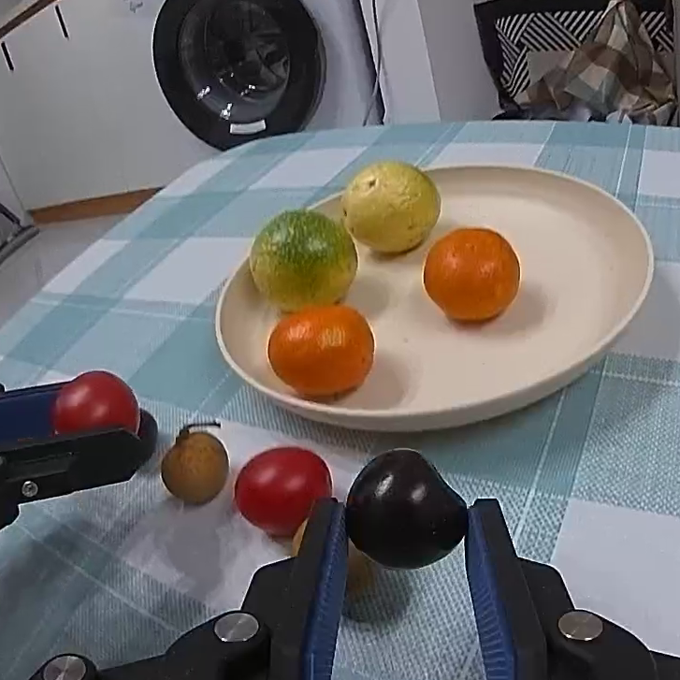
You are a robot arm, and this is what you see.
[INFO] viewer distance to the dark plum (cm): 12
